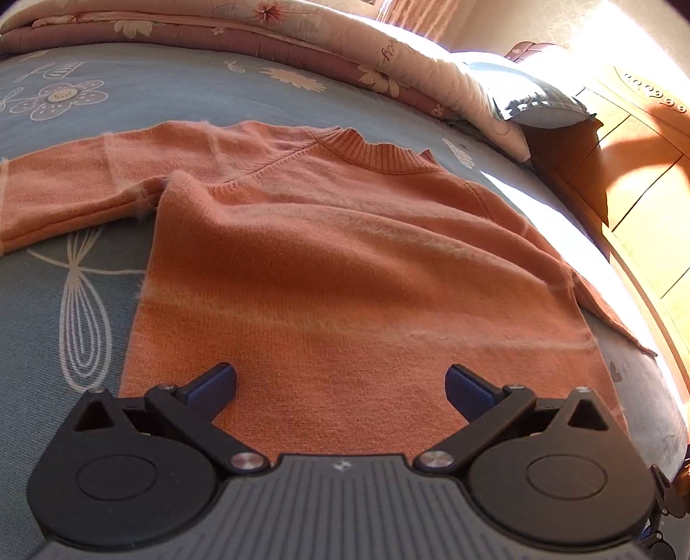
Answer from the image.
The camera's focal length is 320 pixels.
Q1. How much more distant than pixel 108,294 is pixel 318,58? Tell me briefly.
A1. 53.7 cm, approximately.

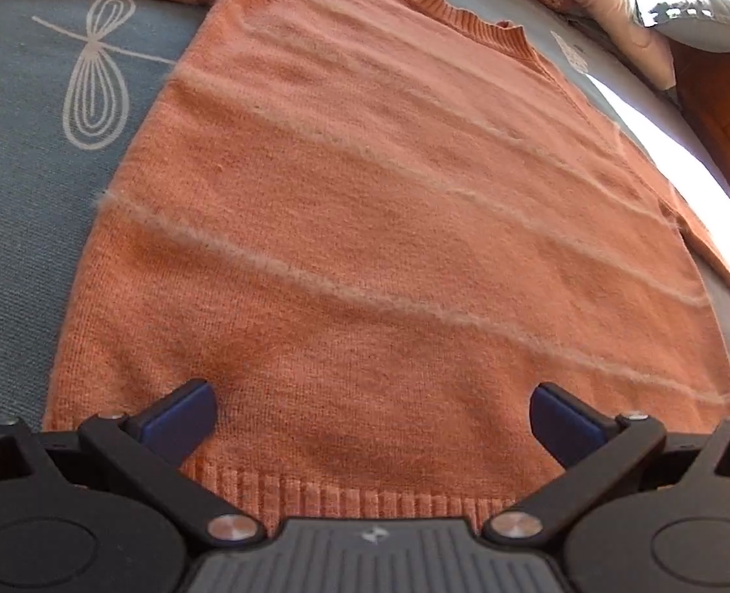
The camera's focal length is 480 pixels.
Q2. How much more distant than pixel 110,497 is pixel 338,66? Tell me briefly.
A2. 22.4 cm, approximately.

